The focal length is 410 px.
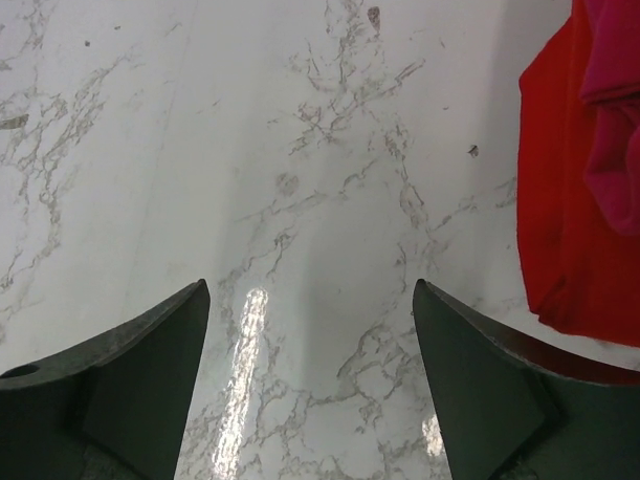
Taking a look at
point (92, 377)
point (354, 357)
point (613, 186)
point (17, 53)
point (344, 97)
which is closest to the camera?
point (92, 377)

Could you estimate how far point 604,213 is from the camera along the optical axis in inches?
4.01

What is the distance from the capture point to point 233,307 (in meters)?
0.21

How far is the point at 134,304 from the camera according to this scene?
225 mm

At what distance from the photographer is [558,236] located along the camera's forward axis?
0.398ft

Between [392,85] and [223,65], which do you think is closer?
[392,85]

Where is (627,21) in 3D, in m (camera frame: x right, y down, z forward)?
(0.079, -0.056, 0.105)

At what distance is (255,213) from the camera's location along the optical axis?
0.726 ft

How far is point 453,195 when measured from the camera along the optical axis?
0.668 ft

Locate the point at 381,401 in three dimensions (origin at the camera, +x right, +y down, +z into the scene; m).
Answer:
(0.029, 0.077, 0.194)

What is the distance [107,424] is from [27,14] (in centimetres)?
31.9

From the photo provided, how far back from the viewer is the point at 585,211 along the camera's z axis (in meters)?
0.11

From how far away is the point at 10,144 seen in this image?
0.854 feet

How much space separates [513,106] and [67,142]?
260 millimetres

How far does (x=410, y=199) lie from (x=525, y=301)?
72mm

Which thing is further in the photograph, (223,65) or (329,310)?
(223,65)

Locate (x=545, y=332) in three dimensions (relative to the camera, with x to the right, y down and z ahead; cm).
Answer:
(10.2, 4.2, 18.6)

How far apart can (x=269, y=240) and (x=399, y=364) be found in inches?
3.54

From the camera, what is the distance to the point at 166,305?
0.12 metres

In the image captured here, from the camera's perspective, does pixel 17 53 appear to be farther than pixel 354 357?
Yes

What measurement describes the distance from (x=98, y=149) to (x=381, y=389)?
21.4cm

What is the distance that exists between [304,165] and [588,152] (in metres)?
0.14

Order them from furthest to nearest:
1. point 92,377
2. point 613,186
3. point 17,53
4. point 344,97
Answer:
point 17,53, point 344,97, point 613,186, point 92,377
